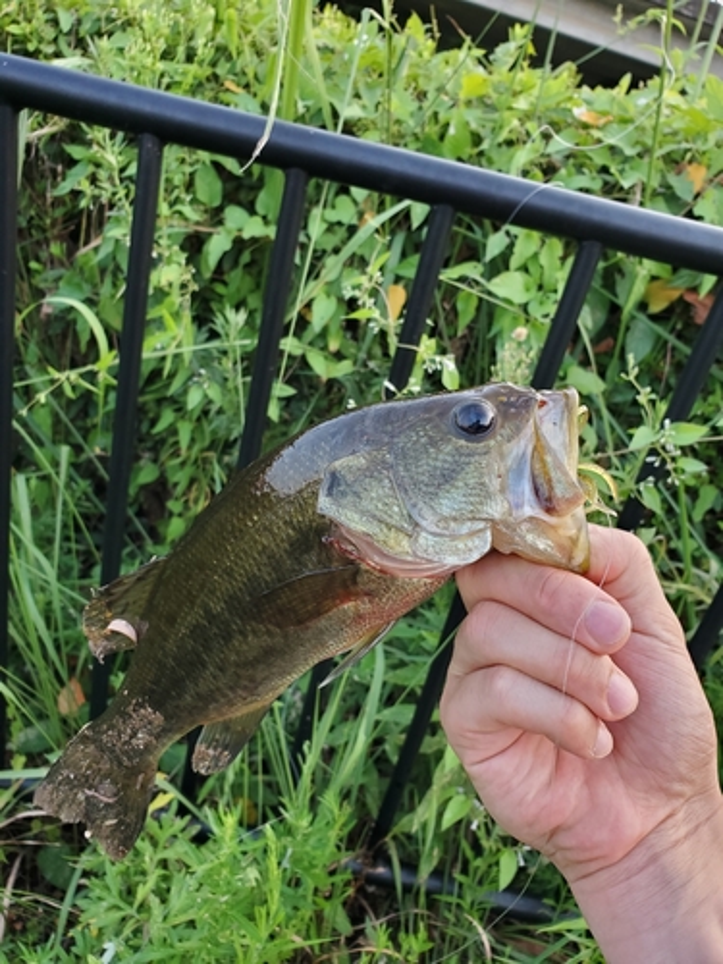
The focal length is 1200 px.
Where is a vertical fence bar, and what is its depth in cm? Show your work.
Location: (268, 353)
Endpoints: (187, 793), (297, 168)
Apparent span = √((297 − 187)² + (793 − 168)²) = 635 px
Physical span ≈ 51.0 cm
Depth = focal length × physical span ÷ apparent span = 1200 × 51.0 ÷ 635 = 96.4 cm
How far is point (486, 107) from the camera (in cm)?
126.4
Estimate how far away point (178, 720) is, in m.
0.852
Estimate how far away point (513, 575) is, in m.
0.733
